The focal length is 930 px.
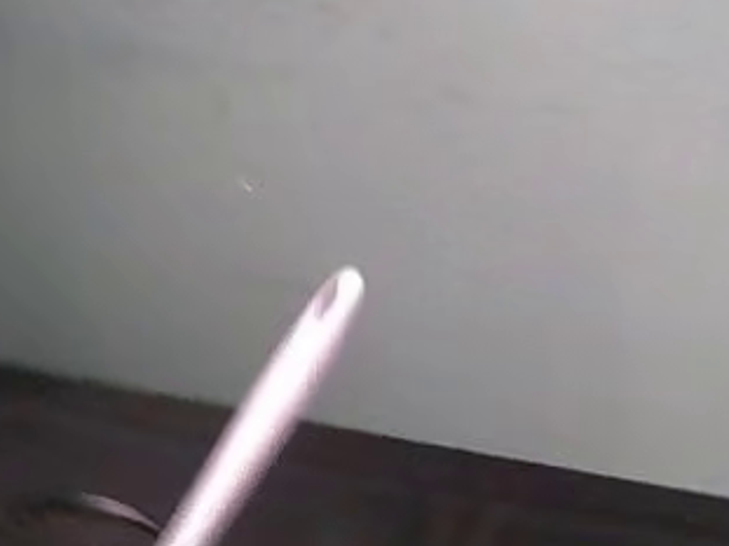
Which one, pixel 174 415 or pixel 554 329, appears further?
pixel 554 329

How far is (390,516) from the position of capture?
17.07 inches

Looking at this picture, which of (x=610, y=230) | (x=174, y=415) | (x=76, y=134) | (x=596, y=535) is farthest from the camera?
(x=76, y=134)

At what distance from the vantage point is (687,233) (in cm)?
70.9

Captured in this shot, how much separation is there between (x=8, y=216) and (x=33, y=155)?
0.246 ft

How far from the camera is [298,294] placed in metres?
0.84

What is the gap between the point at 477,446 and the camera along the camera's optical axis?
834 mm

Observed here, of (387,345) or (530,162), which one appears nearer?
(530,162)

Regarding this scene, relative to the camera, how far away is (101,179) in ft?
2.82

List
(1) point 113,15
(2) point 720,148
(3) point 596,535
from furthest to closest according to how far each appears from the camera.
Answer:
(1) point 113,15 → (2) point 720,148 → (3) point 596,535

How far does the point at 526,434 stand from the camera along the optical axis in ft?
2.68

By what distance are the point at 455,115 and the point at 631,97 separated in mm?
136

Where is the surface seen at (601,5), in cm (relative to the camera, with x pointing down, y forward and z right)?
(-19.6, 67.4, 17.4)

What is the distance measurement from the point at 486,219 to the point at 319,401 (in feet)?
0.80

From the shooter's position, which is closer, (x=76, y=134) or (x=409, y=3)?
(x=409, y=3)

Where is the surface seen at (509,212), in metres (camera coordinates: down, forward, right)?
(-0.049, 0.748, 0.118)

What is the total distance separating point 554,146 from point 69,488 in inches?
17.55

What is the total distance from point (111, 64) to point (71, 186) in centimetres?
12.8

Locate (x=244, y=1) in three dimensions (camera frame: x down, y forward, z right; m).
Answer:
(-0.223, 0.758, -0.097)

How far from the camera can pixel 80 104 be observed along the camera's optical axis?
2.751ft

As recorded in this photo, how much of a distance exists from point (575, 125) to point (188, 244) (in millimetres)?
365

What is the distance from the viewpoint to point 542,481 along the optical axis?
458 millimetres

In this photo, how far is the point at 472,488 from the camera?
0.45 metres
